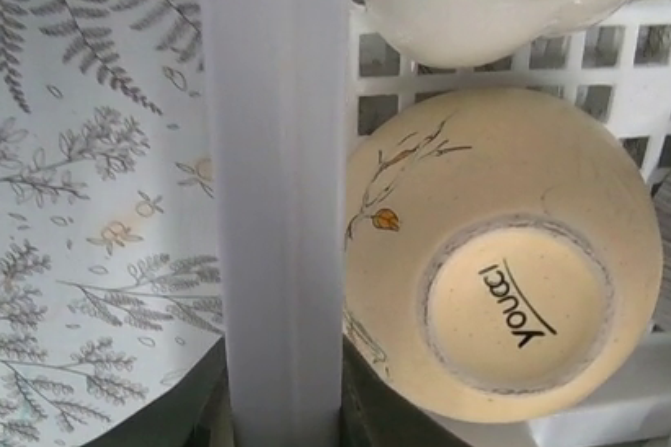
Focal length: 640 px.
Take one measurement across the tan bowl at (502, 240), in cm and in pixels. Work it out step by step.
Physical size ≈ 9.5 cm
Edge pixels: (503, 90), (503, 421)
Size in pixels = 421 - 90 = 331 px
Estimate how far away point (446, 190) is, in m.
0.167
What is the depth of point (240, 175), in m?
0.081
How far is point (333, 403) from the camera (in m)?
0.099
